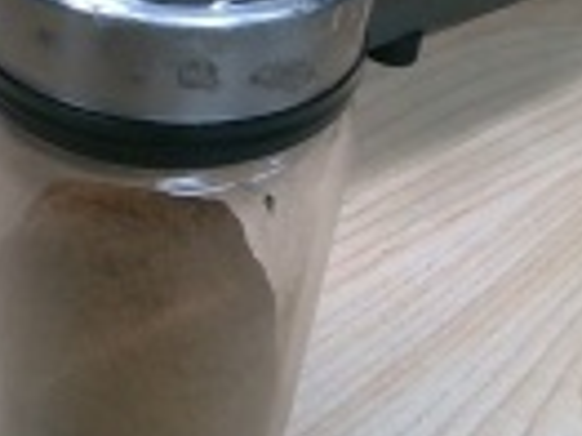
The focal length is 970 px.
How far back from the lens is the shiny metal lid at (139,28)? 10.8 cm
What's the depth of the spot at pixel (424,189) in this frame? 26.6 cm
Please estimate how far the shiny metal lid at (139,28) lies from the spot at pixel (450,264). 15.0 cm
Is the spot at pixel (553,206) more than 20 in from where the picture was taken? nope
